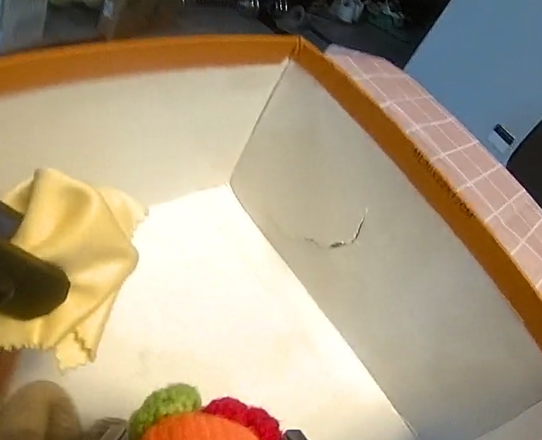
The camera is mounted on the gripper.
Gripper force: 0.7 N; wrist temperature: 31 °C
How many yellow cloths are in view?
One
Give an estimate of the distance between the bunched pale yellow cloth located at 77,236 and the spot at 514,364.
Approximately 19cm.
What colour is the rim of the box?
Orange
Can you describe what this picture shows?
The inside of a white-walled box with a torn side, holding a yellow cloth by a dark gripper finger and some green, red and orange knitted-looking things at the bottom edge, with a pink tiled or checked surface outside.
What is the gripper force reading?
0.7 N
